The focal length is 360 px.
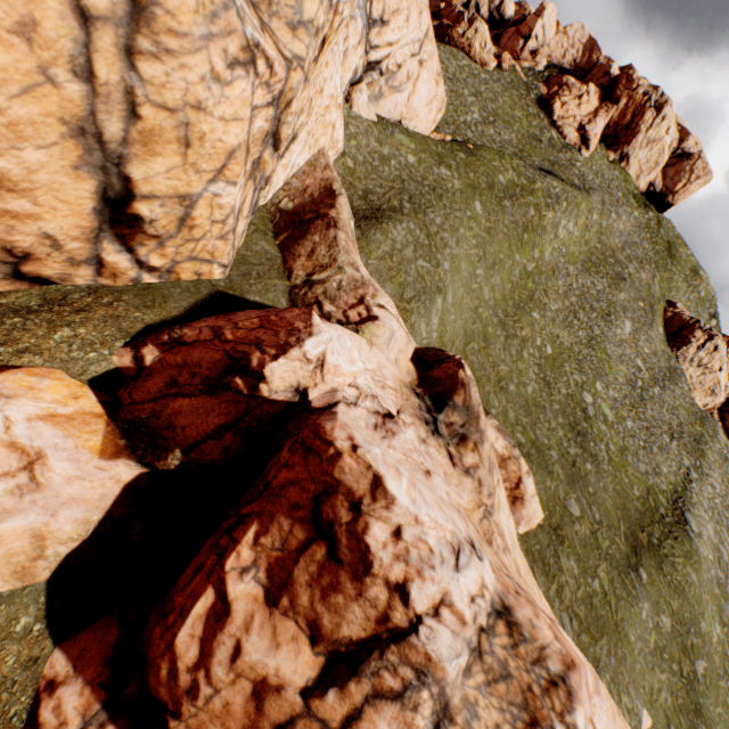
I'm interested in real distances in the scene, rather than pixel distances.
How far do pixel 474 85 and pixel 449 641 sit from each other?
65.5 meters

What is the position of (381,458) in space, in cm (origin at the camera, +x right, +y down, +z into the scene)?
(44, 251, 973)

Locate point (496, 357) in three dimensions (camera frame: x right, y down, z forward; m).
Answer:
(10.30, -0.58, 28.53)

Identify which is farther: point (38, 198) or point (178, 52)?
point (38, 198)

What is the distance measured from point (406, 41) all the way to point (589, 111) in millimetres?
54961

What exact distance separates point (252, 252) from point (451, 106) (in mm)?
44755

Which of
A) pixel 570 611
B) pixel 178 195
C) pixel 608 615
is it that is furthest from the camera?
pixel 608 615

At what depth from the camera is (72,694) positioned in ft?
26.3

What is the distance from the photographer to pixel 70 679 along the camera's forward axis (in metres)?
8.16

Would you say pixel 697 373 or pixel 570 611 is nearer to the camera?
pixel 570 611

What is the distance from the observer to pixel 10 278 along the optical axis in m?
11.3

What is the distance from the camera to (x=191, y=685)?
7.69m

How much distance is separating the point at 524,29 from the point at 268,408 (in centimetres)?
8317

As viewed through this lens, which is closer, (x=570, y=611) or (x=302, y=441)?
(x=302, y=441)

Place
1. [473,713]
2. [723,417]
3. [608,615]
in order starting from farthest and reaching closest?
[723,417] → [608,615] → [473,713]

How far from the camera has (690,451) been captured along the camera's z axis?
39688mm

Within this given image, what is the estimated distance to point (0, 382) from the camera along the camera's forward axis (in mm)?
9586

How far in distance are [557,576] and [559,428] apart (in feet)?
39.8

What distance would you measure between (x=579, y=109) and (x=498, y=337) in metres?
56.5

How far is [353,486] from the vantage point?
29.6 ft

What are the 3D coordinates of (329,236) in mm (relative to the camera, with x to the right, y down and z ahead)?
(-1801, -6641, 18891)

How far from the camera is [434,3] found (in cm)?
6675

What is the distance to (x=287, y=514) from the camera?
30.7ft
